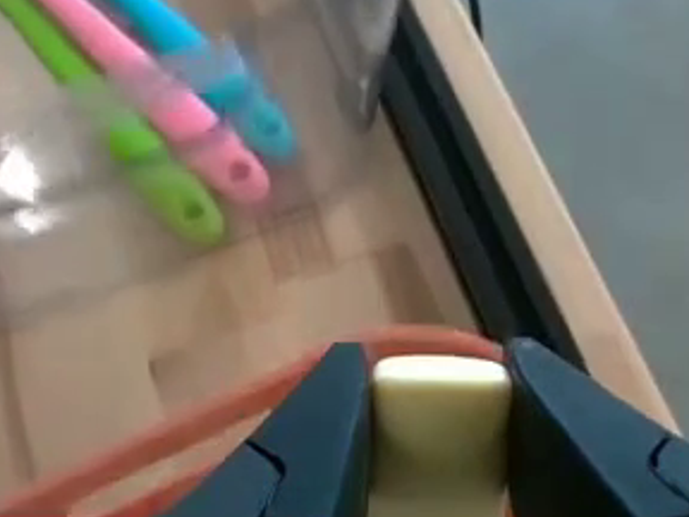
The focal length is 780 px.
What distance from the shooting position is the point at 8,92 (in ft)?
0.922

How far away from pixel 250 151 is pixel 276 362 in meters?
0.072

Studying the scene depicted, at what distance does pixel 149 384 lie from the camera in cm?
23.7

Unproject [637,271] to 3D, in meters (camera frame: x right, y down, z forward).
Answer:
(0.435, 0.019, 1.144)

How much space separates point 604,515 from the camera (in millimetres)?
71

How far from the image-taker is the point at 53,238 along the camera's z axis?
0.846 ft

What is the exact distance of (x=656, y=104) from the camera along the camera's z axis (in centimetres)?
125.5

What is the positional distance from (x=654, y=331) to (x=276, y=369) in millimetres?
990

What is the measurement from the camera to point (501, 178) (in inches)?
9.83

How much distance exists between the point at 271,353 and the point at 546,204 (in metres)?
0.098

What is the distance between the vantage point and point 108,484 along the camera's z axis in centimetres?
22.3

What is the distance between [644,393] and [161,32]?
200mm

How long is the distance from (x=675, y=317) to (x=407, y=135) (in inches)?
38.39

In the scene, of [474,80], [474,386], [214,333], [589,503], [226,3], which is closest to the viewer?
[589,503]

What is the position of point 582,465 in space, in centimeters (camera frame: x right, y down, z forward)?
(2.3, 2.0, 7.5)

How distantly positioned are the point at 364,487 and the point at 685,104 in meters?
1.317

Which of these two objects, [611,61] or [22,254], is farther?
[611,61]

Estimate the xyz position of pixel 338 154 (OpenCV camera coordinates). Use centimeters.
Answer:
(-0.2, -3.5, 26.4)

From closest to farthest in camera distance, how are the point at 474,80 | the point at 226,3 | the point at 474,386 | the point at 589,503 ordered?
the point at 589,503 → the point at 474,386 → the point at 474,80 → the point at 226,3

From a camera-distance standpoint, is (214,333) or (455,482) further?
(214,333)

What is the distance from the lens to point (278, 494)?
0.066 metres

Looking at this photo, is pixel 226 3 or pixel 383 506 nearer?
pixel 383 506

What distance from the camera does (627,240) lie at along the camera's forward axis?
1164 millimetres
